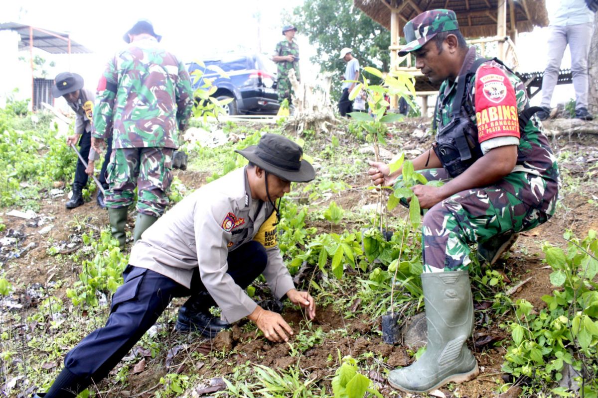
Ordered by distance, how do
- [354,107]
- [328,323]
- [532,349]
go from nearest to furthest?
[532,349]
[328,323]
[354,107]

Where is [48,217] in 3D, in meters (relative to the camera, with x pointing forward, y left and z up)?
(5.05, 2.68, -0.20)

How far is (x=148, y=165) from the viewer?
3814 mm

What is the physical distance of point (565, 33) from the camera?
5.05 m

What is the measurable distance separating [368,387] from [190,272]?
1145 millimetres

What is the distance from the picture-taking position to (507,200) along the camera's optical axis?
2109 mm

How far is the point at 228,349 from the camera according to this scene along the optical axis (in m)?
2.51

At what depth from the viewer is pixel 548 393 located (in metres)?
1.90

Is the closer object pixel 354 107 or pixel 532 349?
pixel 532 349

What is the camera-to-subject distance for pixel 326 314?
2.73 meters

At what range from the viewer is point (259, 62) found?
10758 mm

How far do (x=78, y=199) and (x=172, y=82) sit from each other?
6.91ft

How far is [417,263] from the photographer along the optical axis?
2447 mm

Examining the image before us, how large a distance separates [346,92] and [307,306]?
684 cm

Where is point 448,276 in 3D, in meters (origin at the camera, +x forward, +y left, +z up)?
(1.98, -0.62, -0.32)

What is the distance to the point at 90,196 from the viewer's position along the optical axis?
17.4 feet

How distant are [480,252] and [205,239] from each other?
150cm

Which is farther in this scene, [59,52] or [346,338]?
[59,52]

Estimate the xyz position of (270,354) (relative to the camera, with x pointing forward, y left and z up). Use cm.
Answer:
(241, 15, -79)

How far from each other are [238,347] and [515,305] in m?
1.41

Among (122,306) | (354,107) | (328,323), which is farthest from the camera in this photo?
(354,107)

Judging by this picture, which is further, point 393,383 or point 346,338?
point 346,338

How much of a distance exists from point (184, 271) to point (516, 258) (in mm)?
1895
